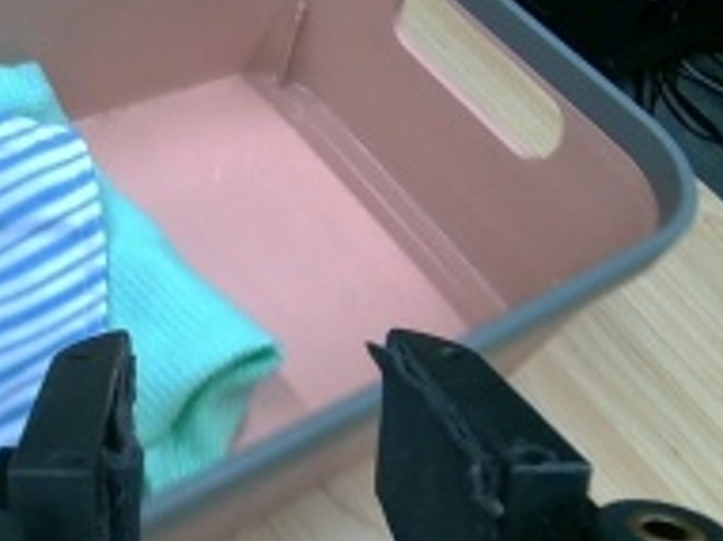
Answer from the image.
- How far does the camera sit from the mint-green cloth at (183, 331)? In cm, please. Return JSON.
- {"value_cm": 23.9}
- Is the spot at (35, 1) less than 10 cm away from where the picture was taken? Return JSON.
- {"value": false}
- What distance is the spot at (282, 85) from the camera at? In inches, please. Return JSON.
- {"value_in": 14.6}
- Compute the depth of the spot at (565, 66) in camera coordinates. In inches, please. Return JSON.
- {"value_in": 11.4}
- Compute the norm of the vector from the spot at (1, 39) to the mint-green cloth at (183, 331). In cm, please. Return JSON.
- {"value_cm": 12.5}
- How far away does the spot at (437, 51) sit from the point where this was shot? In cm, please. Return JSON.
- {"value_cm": 33.3}
